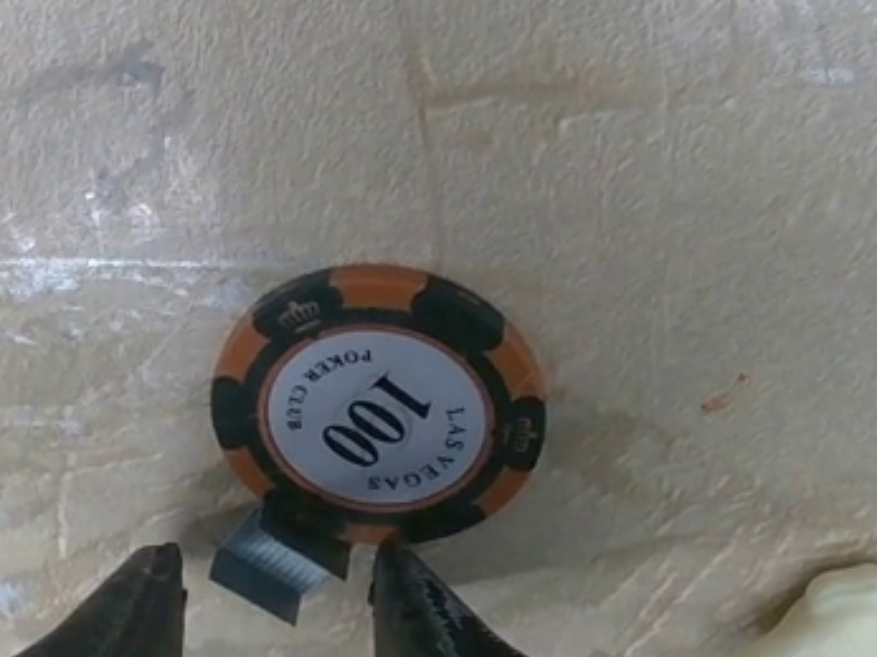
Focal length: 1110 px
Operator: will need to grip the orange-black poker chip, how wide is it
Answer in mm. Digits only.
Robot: 39
